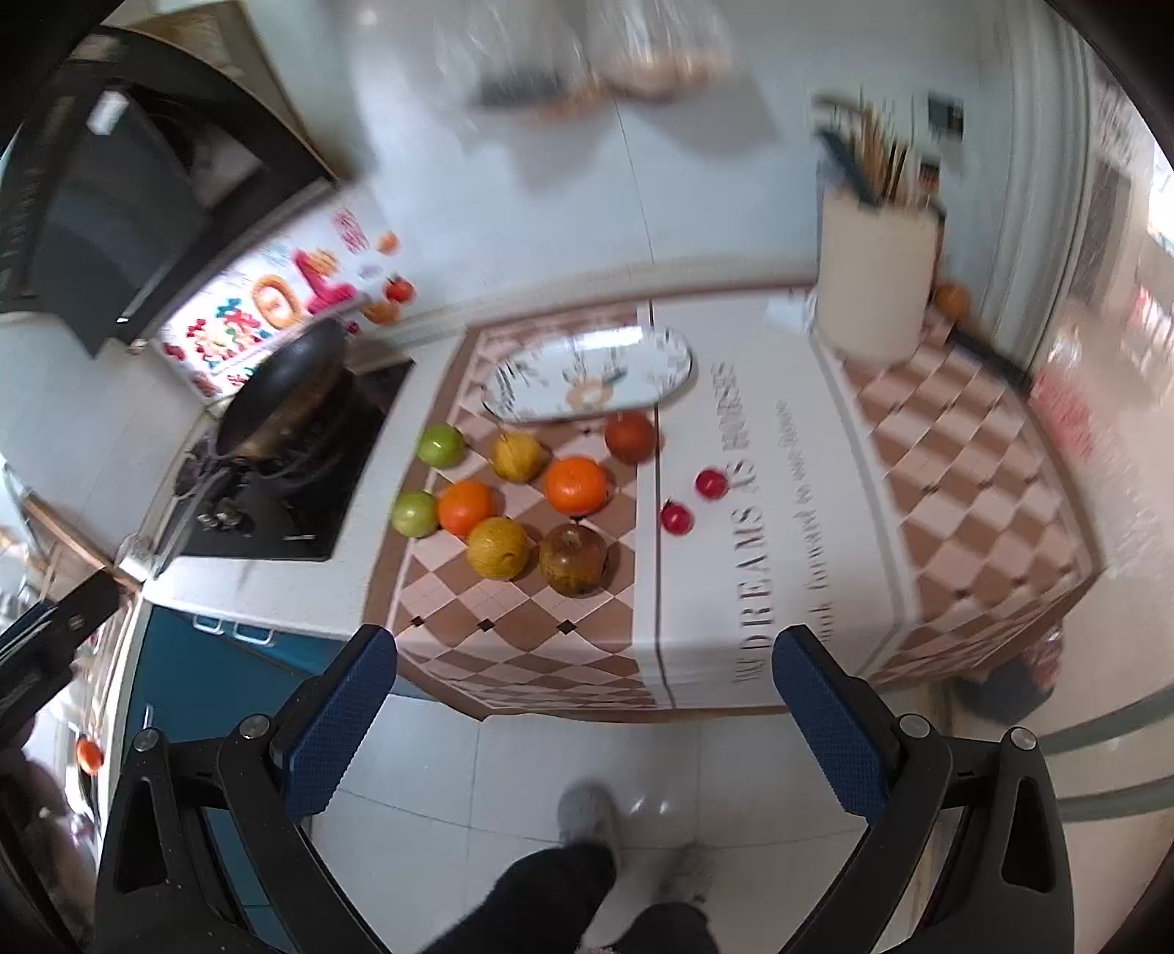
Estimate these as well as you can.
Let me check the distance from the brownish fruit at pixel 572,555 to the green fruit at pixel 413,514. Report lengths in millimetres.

It comes to 213 millimetres.

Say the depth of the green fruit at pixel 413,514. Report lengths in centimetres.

About 49.8 centimetres.

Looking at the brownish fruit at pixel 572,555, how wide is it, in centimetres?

Roughly 6.0 centimetres.

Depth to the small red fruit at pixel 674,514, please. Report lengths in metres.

The small red fruit at pixel 674,514 sits about 0.432 metres away.

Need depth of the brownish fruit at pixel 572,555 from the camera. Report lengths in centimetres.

Maybe 40.0 centimetres.

